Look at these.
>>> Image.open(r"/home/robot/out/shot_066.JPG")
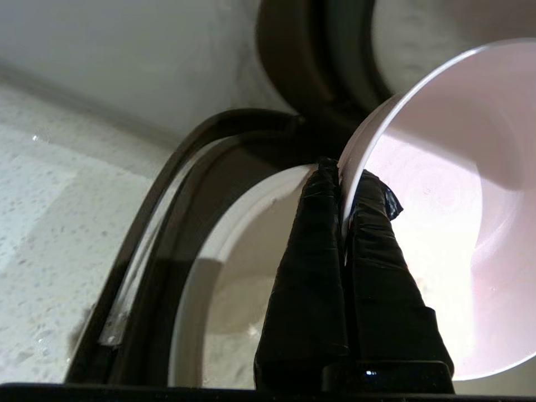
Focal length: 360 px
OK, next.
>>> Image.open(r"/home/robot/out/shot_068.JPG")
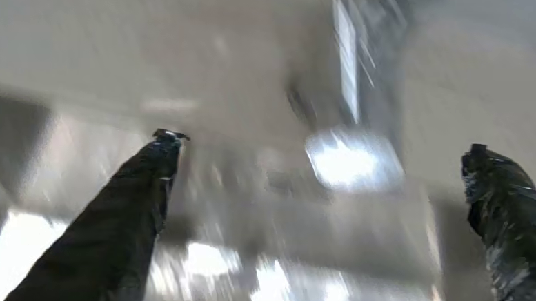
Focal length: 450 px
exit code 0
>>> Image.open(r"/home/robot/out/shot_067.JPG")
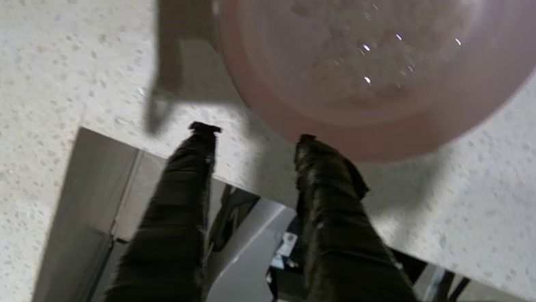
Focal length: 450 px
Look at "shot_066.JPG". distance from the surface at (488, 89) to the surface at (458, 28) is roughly 27 mm
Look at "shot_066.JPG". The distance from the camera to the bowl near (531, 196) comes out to 144 mm.
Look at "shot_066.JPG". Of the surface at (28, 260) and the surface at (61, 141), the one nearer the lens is the surface at (28, 260).
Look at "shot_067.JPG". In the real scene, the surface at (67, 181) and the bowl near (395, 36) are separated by 181 mm, point to point.
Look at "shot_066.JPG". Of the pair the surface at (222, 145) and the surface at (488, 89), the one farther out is the surface at (222, 145).
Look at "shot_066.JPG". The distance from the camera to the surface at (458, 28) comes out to 133 mm.
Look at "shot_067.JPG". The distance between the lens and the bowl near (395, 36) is 213 mm.
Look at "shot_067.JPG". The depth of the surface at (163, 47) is 209 mm.
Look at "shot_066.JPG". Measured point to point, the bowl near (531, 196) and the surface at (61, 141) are 322 mm apart.
